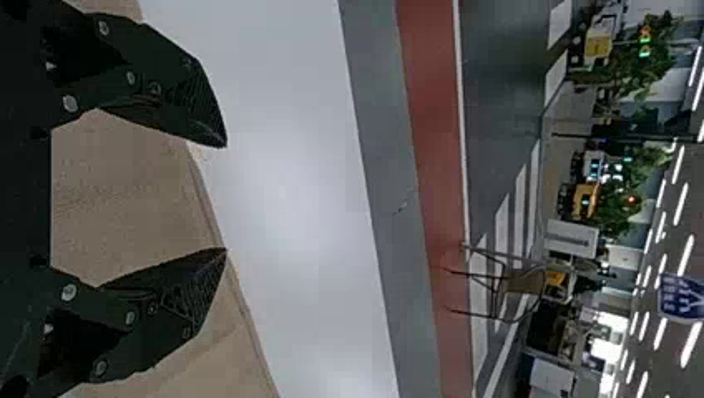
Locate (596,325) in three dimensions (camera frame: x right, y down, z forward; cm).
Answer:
(508.1, 267.2, 738.9)

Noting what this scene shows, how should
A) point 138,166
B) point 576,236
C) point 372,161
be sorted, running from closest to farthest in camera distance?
1. point 138,166
2. point 372,161
3. point 576,236

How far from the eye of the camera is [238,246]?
421 mm

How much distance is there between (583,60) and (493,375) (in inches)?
251.68

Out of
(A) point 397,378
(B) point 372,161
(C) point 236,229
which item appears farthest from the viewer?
(A) point 397,378

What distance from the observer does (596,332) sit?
7.347 meters

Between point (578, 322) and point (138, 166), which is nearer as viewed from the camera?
point (138, 166)

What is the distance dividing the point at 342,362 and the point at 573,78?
28.302ft

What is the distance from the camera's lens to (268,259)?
0.462 meters

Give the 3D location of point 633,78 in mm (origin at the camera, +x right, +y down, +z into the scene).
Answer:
(5622, -2379, 7111)

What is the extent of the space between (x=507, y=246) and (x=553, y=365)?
3.602 meters

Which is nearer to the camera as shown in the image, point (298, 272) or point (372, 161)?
point (298, 272)

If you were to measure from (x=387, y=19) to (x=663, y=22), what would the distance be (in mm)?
9277

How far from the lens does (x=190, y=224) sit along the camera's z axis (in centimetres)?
36.8

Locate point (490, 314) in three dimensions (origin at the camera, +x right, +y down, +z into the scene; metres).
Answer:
(1.879, 1.589, 4.860)

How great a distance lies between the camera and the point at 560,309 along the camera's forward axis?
771.7cm

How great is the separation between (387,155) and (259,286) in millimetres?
1802

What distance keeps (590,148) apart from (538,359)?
5.777m

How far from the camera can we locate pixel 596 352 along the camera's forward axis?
7.221 meters

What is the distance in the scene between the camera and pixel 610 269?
26.847 feet

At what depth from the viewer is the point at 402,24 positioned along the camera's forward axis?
2.125m

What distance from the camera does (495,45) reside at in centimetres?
356.6

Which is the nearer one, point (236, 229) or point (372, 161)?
point (236, 229)
